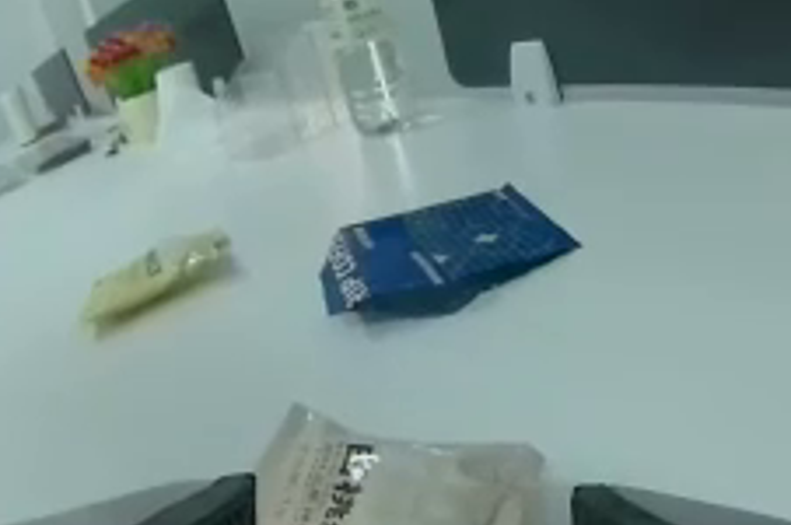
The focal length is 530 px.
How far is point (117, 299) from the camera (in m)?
0.29
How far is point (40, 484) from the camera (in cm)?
18.3
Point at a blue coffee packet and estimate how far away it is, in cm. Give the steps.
Position in the image: (446, 246)
Opposite edges: (323, 288), (560, 227)
Size in pixels = √((560 − 323)² + (288 − 227)²) = 245 px
Actual size ≈ 12.0 cm
Distance from the camera = focal length × actual size / size in pixels = 530 × 12.0 / 245 = 26.0 cm
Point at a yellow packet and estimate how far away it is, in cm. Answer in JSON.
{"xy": [155, 278], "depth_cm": 30.7}
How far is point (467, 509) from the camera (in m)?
0.12
